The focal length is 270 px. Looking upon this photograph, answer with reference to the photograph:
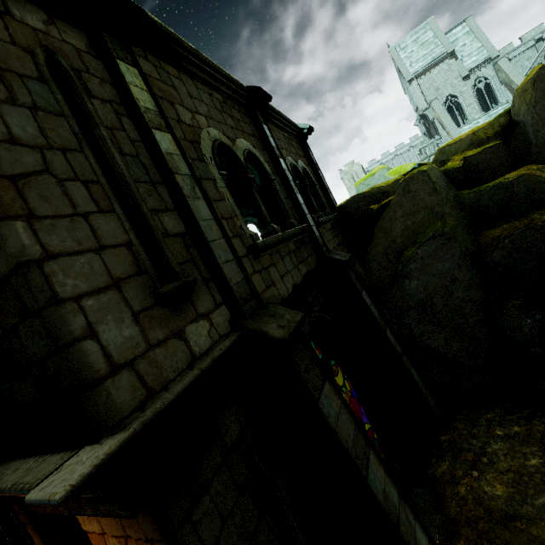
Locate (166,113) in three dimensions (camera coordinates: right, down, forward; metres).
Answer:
(-1.39, -2.08, 3.57)

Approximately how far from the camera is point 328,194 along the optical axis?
9.81 meters

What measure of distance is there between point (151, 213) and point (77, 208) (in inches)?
28.5

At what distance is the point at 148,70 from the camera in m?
3.60

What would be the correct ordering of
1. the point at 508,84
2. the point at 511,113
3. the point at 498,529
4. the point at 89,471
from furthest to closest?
the point at 508,84
the point at 511,113
the point at 498,529
the point at 89,471

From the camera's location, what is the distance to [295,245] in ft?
18.3

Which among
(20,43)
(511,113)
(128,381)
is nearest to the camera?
(128,381)

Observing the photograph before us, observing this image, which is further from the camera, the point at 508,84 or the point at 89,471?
the point at 508,84

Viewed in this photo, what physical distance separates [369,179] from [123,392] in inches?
638

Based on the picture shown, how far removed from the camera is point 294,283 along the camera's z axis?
4.82 meters

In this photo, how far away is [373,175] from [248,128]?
11.5 metres

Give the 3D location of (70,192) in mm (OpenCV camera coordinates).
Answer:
(-1654, -658, 2229)

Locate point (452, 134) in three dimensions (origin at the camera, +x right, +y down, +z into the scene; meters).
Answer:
(20.70, -15.90, 31.31)

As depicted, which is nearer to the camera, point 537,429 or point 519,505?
point 519,505

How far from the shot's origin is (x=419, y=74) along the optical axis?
34344 mm

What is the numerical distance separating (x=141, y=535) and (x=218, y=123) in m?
5.38

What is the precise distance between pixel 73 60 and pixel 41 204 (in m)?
1.88

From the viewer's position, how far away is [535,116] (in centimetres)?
766

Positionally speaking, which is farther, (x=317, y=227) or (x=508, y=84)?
(x=508, y=84)

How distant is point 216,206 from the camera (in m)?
3.72

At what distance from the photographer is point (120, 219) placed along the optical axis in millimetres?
2508

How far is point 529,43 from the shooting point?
32250 mm

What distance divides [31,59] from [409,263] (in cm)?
764
